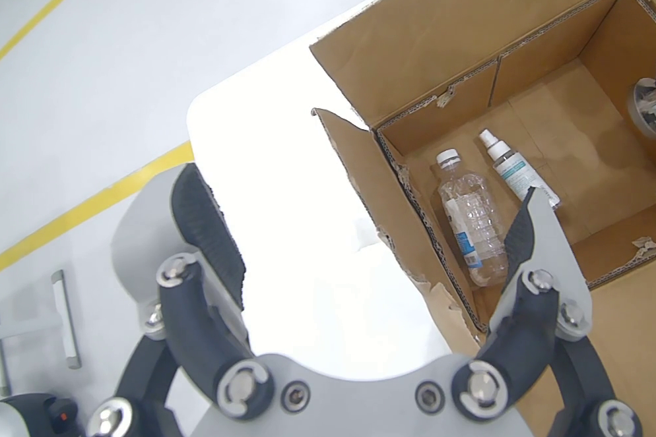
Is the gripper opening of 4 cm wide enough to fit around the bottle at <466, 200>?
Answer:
No
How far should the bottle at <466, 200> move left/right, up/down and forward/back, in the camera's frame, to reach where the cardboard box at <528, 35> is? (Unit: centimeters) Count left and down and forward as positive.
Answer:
-3.6, -17.8, -9.5
